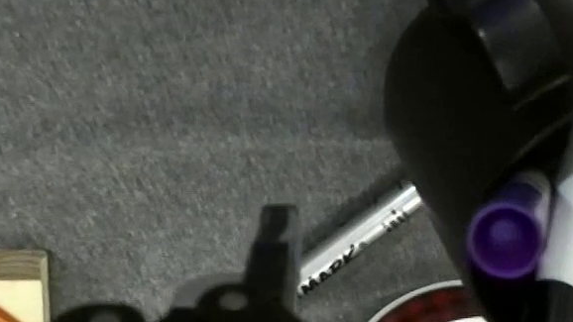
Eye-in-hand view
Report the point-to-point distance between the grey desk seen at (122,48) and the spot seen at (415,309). It comes to 6.8 in.
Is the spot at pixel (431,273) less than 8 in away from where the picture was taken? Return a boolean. false
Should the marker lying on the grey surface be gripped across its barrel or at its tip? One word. Barrel
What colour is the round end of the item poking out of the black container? The round end is purple.
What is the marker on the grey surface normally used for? It is used for writing or drawing.
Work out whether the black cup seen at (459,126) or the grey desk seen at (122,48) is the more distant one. Looks like the grey desk.
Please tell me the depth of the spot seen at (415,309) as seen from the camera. 13.0 in, roughly.
